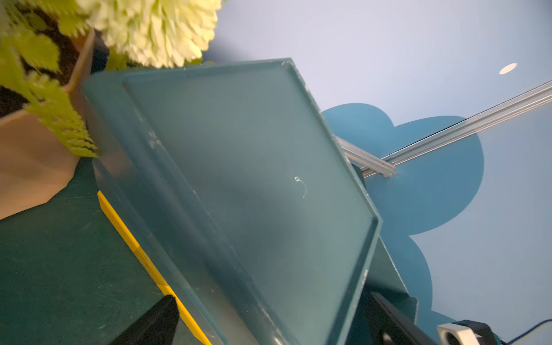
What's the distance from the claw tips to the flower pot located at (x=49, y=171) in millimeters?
215
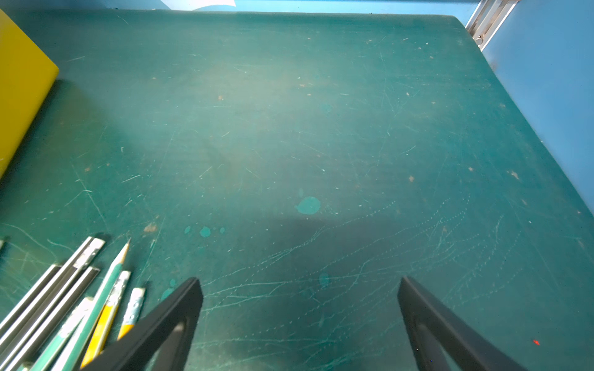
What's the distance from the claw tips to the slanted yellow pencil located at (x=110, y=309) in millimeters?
137
